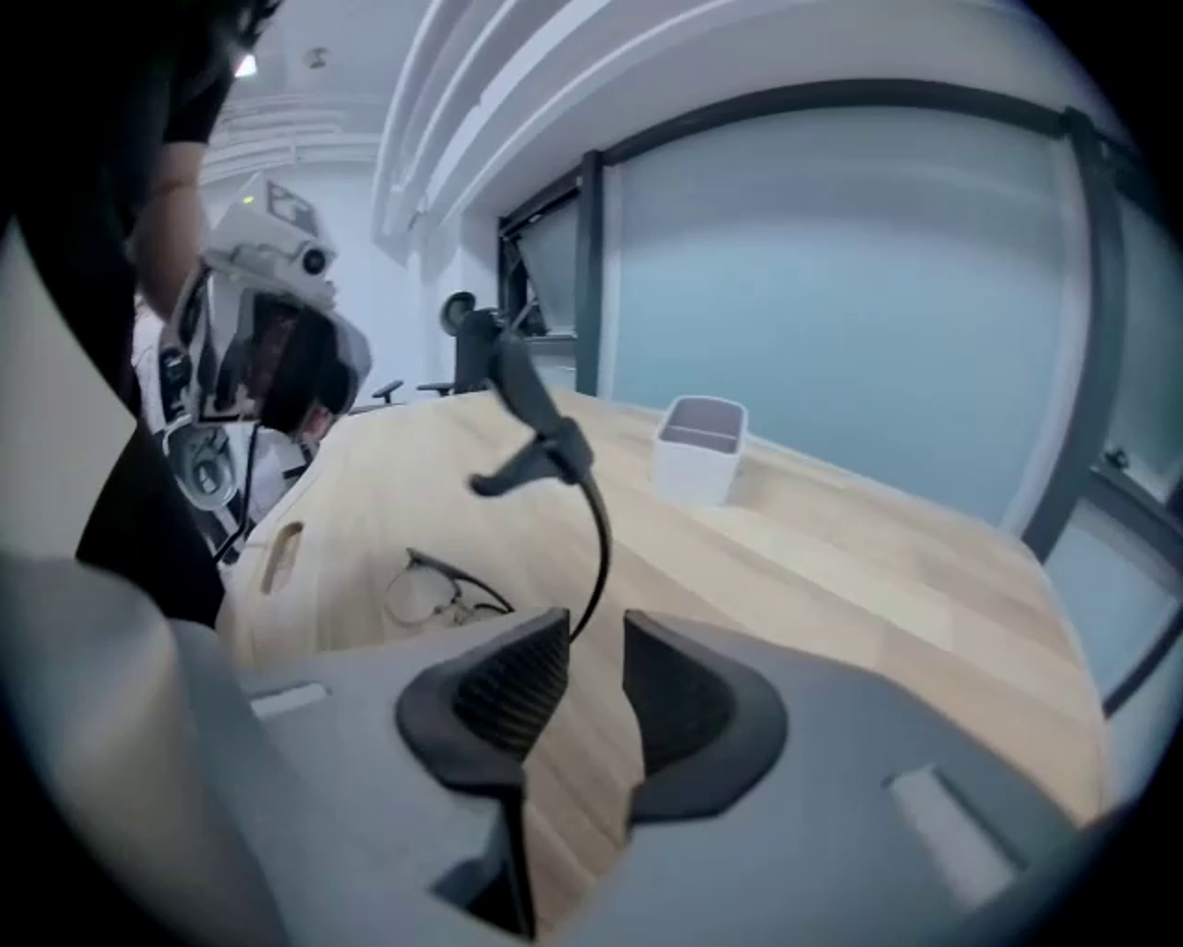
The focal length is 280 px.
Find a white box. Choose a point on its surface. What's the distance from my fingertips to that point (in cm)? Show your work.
Where the fingertips would meet: at (577, 603), depth ≈ 10.7 cm
White box: at (699, 478), depth ≈ 28.0 cm
Forward = object depth − fingertip depth = 28.0 − 10.7 = 17.3 cm
Right of the fingertips ≈ 11.6 cm
Down from the fingertips ≈ -4.7 cm
Total distance = √(forward² + right² + down²) = √(17.3² + 11.6² + (-4.7)²) = 21.4 cm
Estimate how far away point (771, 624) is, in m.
0.155
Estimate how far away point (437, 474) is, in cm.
34.6
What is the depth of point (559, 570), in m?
0.204
